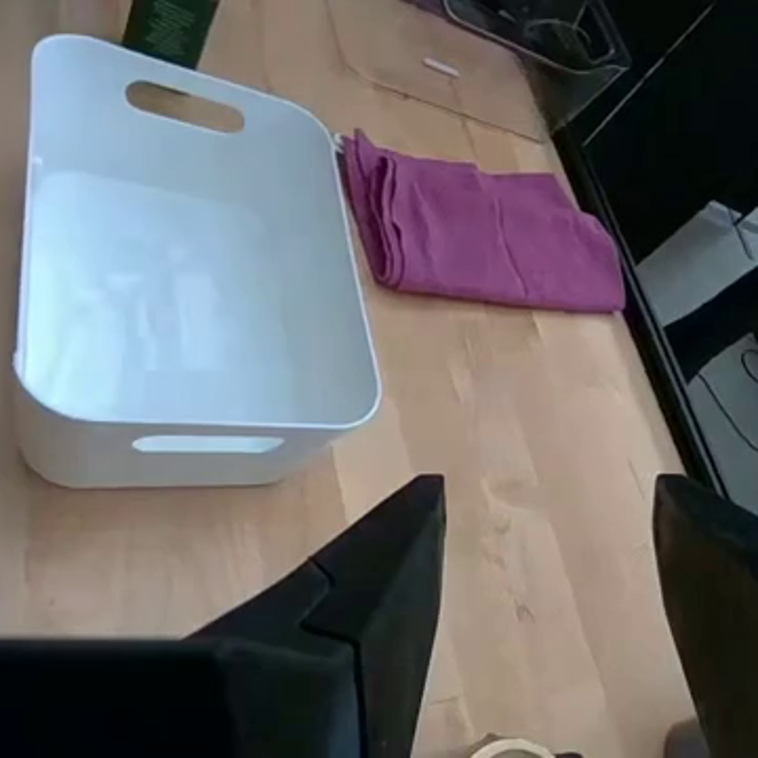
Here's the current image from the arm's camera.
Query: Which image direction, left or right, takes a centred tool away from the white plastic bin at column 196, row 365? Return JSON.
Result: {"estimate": "right"}
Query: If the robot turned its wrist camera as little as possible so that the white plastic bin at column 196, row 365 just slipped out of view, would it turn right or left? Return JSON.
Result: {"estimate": "right"}
